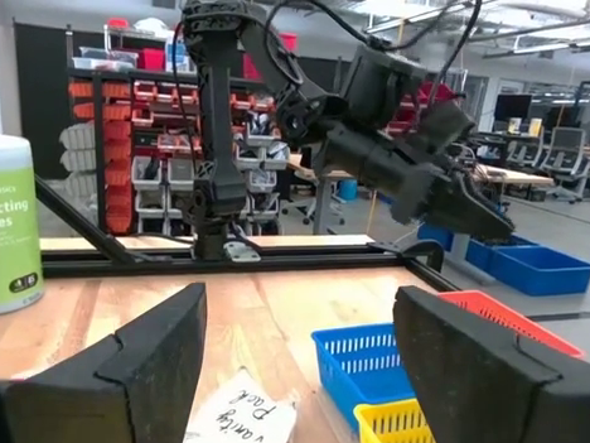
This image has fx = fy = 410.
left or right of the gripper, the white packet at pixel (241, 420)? left
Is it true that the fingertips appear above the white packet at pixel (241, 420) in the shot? yes
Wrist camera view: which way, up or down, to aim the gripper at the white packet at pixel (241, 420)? down
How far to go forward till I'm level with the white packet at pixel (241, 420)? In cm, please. 16.3
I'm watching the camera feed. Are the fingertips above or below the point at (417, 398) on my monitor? above
